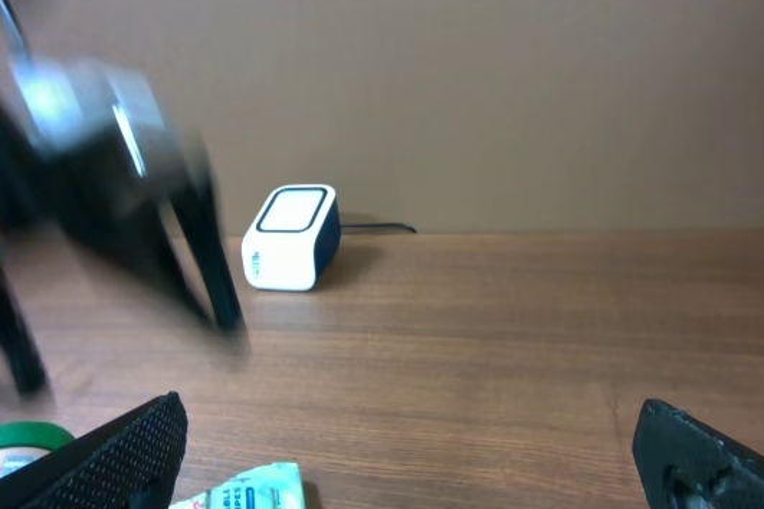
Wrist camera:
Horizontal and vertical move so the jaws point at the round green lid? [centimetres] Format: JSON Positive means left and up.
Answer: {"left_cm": 22.4, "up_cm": -14.3}
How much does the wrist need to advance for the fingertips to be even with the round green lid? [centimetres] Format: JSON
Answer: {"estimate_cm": 12.9}
